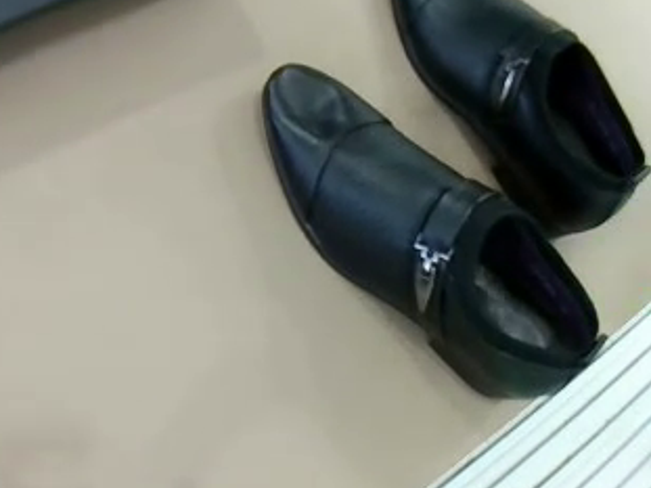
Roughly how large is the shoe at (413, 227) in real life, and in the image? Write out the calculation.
True size ≈ 26.1 cm
Edges: (263, 98), (579, 369)
Size in the image = √((579 - 263)² + (369 - 98)²) = 416 px
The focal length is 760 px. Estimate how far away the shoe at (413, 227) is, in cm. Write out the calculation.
Depth = focal length · true size / size in the image = 760 · 26.1 / 416 = 47.7 cm
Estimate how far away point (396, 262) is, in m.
0.45
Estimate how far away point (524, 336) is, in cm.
45.8
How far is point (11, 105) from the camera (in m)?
0.45
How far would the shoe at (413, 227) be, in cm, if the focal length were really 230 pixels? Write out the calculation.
Depth = focal length · true size / size in the image = 230 · 26.1 / 416 = 14.4 cm
